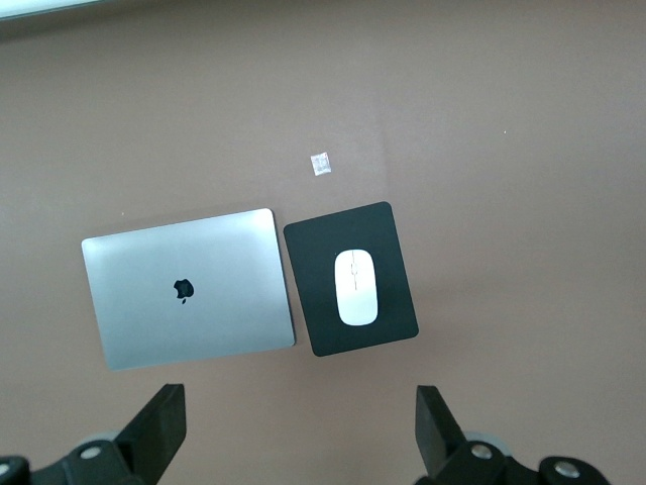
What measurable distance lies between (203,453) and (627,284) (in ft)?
2.272

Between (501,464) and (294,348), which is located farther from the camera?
(294,348)

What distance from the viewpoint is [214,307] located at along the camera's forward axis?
592 millimetres

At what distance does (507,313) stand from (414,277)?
0.480 ft

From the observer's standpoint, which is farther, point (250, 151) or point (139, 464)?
point (250, 151)

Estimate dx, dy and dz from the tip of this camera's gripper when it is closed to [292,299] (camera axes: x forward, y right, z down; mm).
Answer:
(429, -41, 17)

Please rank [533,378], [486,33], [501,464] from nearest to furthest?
[501,464] → [486,33] → [533,378]

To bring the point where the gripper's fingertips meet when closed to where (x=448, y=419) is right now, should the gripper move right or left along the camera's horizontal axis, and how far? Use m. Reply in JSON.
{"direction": "right", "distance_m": 0.049}

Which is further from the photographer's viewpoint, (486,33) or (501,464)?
(486,33)

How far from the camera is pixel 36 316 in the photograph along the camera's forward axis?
62.4 centimetres

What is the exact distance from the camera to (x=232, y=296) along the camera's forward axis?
0.589m

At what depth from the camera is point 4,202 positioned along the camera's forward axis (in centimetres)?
61.0

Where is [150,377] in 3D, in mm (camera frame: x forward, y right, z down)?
(619, -279, 208)

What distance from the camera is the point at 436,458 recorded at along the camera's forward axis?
12.0 cm

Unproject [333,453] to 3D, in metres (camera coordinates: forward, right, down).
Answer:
(0.610, 0.012, 0.323)

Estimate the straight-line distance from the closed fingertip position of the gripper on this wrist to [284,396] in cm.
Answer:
47.8

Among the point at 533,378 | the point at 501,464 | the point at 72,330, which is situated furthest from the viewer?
the point at 72,330

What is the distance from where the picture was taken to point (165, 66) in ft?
1.884

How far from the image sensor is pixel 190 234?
0.585 metres

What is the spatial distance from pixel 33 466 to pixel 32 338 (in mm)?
216

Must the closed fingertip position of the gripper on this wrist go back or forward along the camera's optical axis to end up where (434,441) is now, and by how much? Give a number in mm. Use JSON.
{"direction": "back", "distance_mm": 42}

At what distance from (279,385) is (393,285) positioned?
235 millimetres

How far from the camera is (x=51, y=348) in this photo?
62.7 cm

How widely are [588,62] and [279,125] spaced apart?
0.439m

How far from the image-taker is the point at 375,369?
0.594 meters

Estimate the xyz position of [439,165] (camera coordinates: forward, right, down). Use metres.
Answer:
(0.561, 0.163, -0.117)

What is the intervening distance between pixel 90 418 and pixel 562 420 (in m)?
0.742
